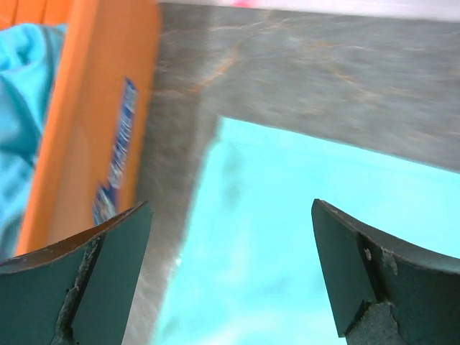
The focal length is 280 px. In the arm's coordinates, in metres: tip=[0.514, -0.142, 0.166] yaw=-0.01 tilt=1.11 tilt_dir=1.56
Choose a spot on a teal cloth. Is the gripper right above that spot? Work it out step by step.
Teal cloth: at (246, 285)
Spot straight below the gripper: (233, 224)
Error right in the picture ≈ 0.014 m
Error up in the picture ≈ -0.060 m
Picture right, in the arm's axes = (cos(yaw), sin(yaw)) = (cos(-0.01), sin(-0.01)) = (1.000, -0.010)
Picture up, in the arm's axes = (-sin(yaw), cos(yaw)) = (0.010, 1.000)
Move = error right × picture right + error up × picture up = 0.014 × (1.000, -0.010) + (-0.060) × (0.010, 1.000) = (0.013, -0.060) m
Goal = tip + move = (0.514, -0.142) + (0.013, -0.060) = (0.527, -0.202) m
Length of the move = √(0.013² + (-0.060)²) = 0.061 m
Lined up (within 0.02 m)? 0.061 ≥ 0.02, so no
